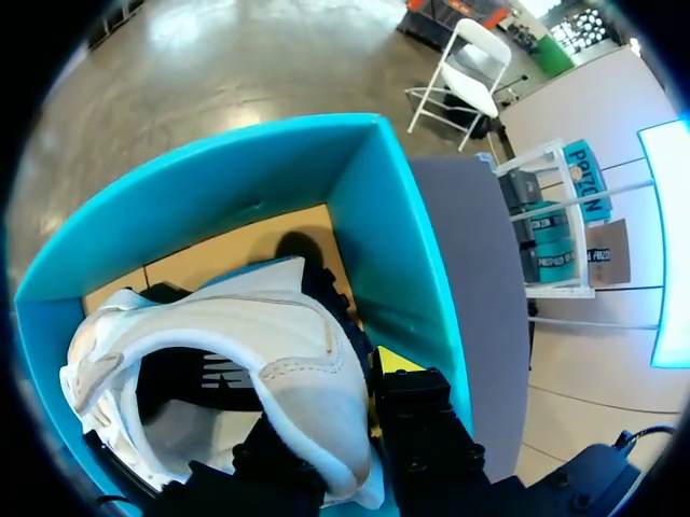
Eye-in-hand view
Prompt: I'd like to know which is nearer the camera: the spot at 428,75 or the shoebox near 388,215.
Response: the shoebox near 388,215

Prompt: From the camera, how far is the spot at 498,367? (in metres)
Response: 0.305 metres

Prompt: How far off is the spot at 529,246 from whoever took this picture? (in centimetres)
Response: 104.7 centimetres

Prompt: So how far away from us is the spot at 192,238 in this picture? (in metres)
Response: 0.160 metres

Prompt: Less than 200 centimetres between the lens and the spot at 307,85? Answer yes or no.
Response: yes

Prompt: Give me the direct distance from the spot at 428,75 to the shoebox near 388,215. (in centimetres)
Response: 215.3 centimetres

